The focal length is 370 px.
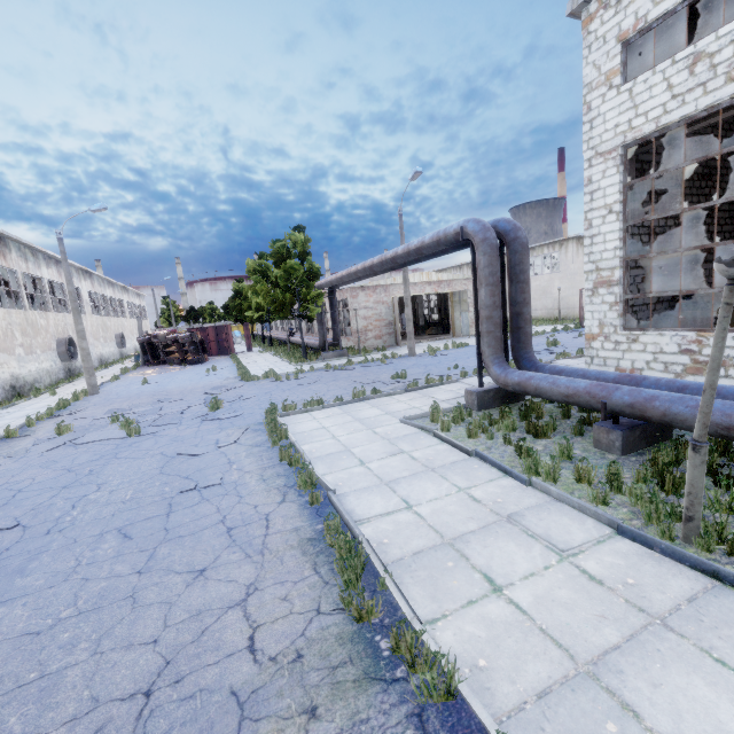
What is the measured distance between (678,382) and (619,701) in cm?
601

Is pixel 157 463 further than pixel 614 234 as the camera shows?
No

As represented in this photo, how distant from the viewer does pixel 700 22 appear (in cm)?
1148

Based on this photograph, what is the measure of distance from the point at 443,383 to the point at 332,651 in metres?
11.4

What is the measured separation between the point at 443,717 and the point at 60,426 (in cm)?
1460

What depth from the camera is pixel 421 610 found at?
3.88 meters

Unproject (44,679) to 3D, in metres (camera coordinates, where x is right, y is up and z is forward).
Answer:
(-3.10, -3.01, 3.53)

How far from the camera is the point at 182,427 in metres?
12.0

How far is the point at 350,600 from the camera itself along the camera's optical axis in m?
3.92

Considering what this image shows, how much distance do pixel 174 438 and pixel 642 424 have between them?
459 inches

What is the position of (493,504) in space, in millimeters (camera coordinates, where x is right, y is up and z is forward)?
(1980, -2141, 5734)

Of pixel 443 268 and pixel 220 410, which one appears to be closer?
pixel 220 410

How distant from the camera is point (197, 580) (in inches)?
184

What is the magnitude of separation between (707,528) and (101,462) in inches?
473

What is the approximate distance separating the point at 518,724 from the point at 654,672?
127 cm

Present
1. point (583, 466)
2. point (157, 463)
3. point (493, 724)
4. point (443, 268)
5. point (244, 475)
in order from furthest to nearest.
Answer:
1. point (443, 268)
2. point (157, 463)
3. point (244, 475)
4. point (583, 466)
5. point (493, 724)

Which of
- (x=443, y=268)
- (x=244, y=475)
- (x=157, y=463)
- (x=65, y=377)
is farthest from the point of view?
(x=443, y=268)

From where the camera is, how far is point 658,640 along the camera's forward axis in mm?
3297

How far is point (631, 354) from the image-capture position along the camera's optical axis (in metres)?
10.7

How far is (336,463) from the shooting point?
25.8ft

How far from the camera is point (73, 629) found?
411cm

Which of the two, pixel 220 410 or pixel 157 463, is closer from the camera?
pixel 157 463

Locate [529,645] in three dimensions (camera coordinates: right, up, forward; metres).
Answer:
(1.49, -2.56, 3.38)
